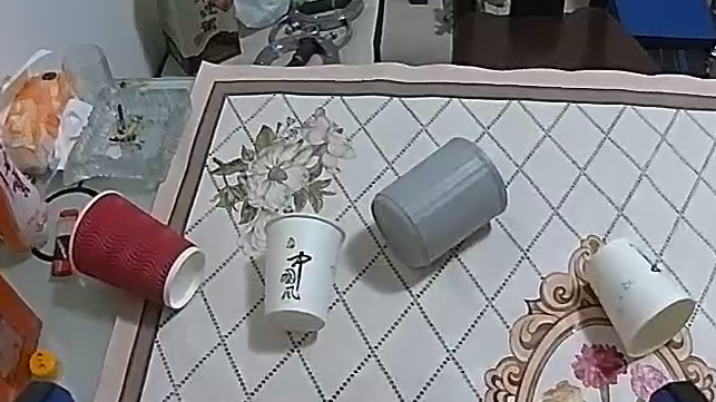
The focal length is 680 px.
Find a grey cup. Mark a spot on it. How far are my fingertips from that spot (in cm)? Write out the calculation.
Where the fingertips would meet: at (356, 362), depth: about 13.1 cm
Grey cup: at (454, 190), depth: about 59.5 cm
Forward = object depth - fingertip depth = 59.5 - 13.1 = 46.4 cm
Right of the fingertips: about 8.5 cm
Down from the fingertips: about -2.9 cm
Distance = sqrt(forward^2 + right^2 + down^2) = sqrt(46.4^2 + 8.5^2 + (-2.9)^2) = 47.3 cm
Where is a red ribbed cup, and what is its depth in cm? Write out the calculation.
Position in the image: (120, 246)
Edges: (122, 289), (153, 216)
Size in pixels = sqrt((153 - 122)^2 + (289 - 216)^2) = 79 px
Physical size: about 7.3 cm
Distance from the camera = focal length * physical size / size in pixels = 680 * 7.3 / 79 = 62.8 cm
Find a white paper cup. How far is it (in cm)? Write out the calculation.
Position in the image: (300, 241)
Edges: (297, 333), (307, 214)
Size in pixels = sqrt((307 - 297)^2 + (333 - 214)^2) = 119 px
Physical size: about 10.3 cm
Distance from the camera = focal length * physical size / size in pixels = 680 * 10.3 / 119 = 58.9 cm
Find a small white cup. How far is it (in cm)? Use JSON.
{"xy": [640, 296], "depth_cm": 52.5}
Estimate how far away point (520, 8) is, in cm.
135.4
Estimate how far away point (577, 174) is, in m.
0.688
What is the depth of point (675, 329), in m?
0.545
